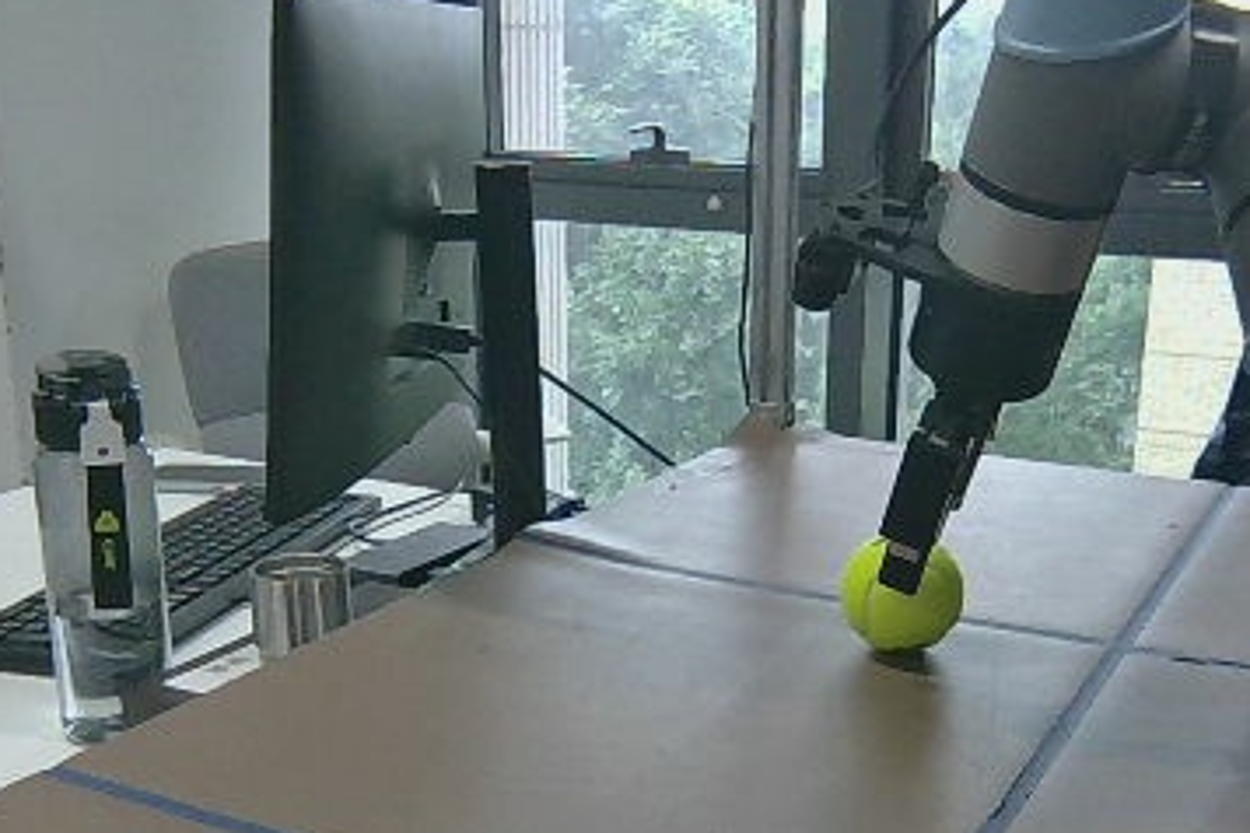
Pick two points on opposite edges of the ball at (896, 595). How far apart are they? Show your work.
Real span ≈ 6.4 cm
Edge pixels: (842, 595), (961, 595)
Span in pixels = 961 − 842 = 119 px
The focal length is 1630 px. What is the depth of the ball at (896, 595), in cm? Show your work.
Distance = focal length × real span / span in pixels = 1630 × 6.4 / 119 = 87.7 cm
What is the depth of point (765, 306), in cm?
137.2
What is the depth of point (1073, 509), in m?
1.203
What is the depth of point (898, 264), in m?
0.754
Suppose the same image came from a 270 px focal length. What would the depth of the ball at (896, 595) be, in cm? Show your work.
Distance = focal length × real span / span in pixels = 270 × 6.4 / 119 = 14.5 cm
